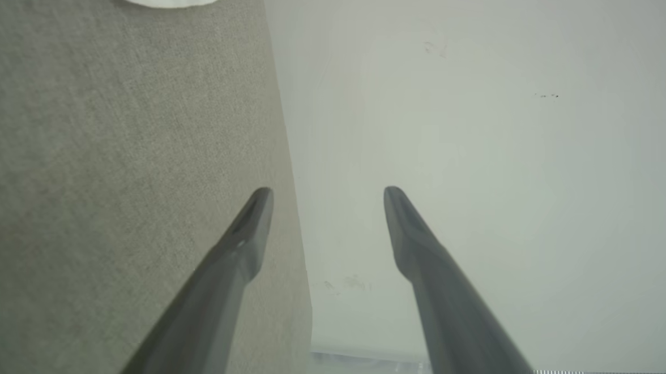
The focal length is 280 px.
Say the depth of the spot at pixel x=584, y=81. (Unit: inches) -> 20.1 inches
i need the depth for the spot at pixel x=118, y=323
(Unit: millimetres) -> 140 millimetres
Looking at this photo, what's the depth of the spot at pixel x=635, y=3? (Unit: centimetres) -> 42.5 centimetres
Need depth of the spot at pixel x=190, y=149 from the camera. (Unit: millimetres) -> 178 millimetres
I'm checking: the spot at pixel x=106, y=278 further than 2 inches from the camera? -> Yes
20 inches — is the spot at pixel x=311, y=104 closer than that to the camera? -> No
